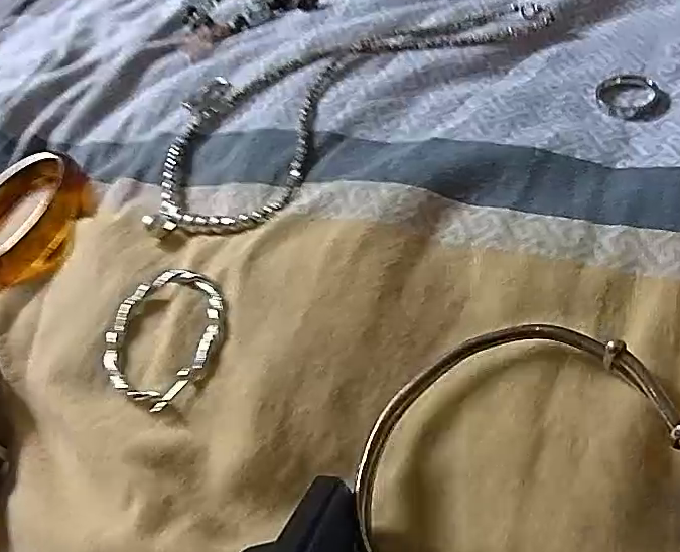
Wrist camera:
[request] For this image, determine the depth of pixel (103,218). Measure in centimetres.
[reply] 22 cm
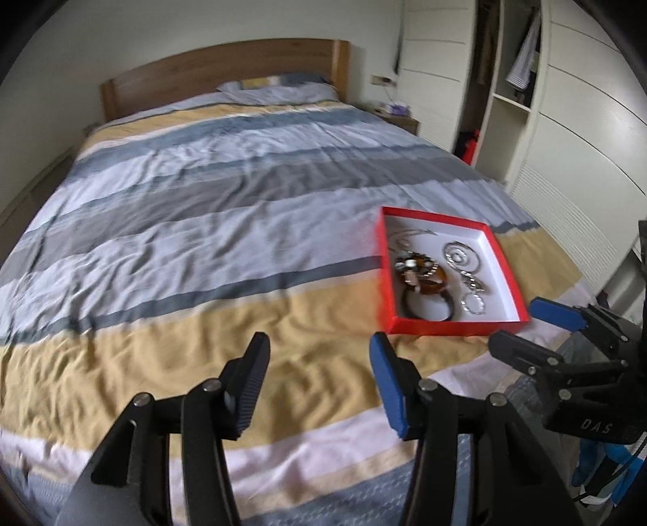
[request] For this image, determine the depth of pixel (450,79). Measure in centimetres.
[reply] 108 cm
